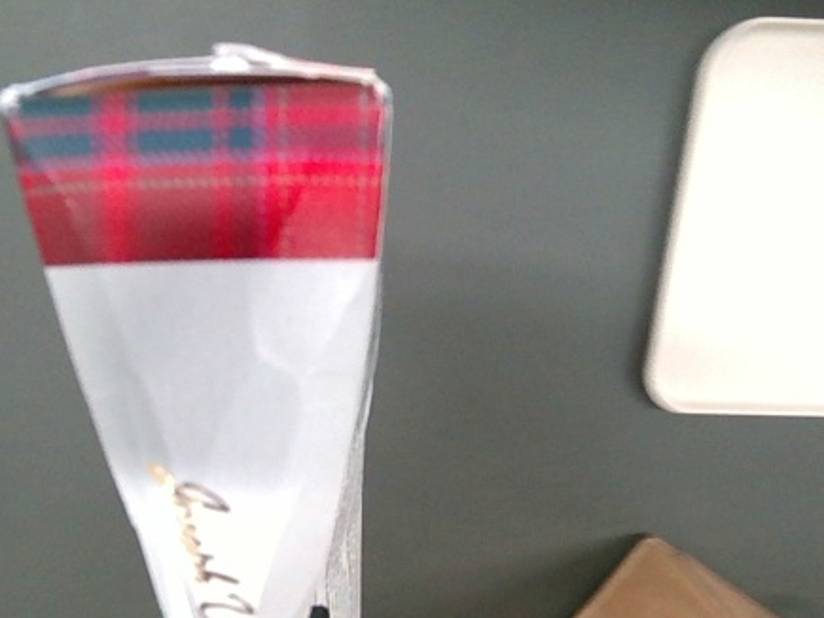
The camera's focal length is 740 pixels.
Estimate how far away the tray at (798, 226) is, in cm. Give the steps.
Real span ≈ 27.4 cm
Opposite edges: (785, 416), (793, 20)
Span in pixels = √((793 − 785)² + (416 − 20)²) = 396 px
Distance from the camera = focal length × real span ÷ span in pixels = 740 × 27.4 ÷ 396 = 51.2 cm
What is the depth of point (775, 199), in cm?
50.3
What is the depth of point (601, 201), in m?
0.502
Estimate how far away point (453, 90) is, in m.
0.476
